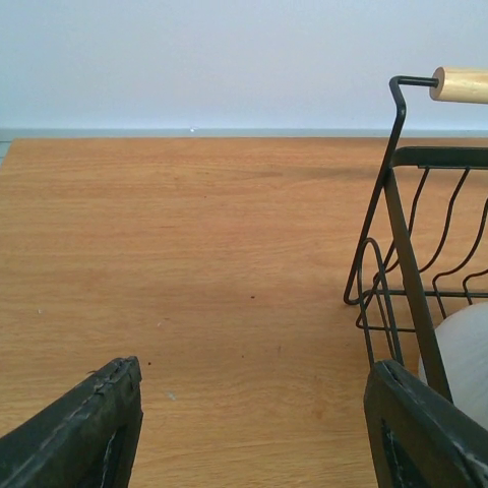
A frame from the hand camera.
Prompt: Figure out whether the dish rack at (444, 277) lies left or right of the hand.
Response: Right.

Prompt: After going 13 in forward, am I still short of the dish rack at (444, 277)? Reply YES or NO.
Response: NO.

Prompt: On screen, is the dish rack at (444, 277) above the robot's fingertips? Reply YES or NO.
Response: YES.

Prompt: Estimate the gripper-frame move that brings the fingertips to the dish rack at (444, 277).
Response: Right: 7.0 in / down: 4.8 in / forward: 10.0 in.

